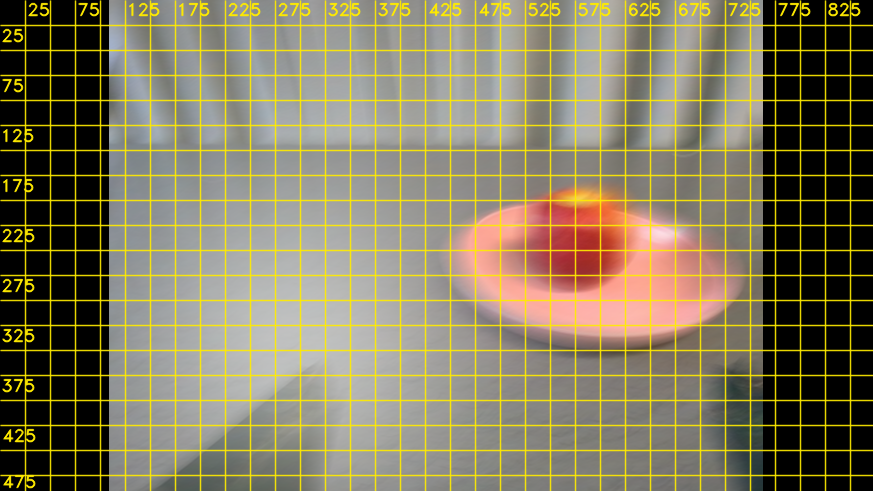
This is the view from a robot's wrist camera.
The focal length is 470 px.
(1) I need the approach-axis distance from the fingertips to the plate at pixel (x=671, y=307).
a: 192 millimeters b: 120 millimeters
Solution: a
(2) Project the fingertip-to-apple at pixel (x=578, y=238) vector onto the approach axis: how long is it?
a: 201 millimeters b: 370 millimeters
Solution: a
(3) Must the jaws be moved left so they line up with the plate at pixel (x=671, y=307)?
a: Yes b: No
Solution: b
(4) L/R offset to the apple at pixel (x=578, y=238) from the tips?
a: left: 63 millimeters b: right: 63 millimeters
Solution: b
